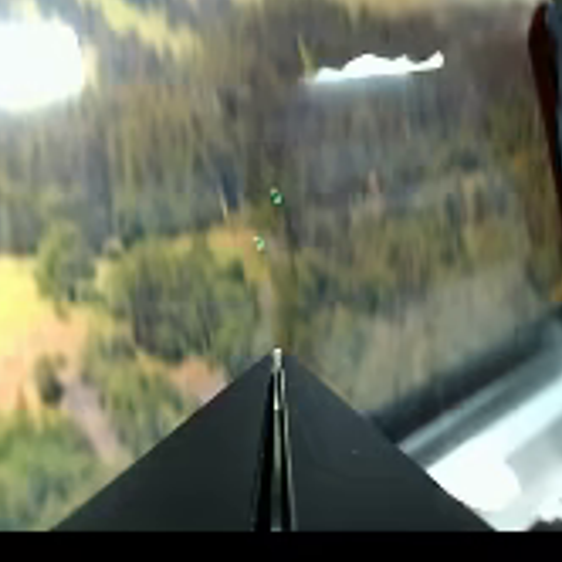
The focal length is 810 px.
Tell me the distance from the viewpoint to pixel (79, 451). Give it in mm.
511 millimeters
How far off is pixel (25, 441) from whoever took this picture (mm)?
487 millimeters
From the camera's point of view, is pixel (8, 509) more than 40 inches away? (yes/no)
no
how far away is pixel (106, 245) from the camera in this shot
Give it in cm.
52.1 centimeters
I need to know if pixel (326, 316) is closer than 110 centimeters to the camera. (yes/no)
yes
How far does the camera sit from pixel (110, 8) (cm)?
51.7 centimeters
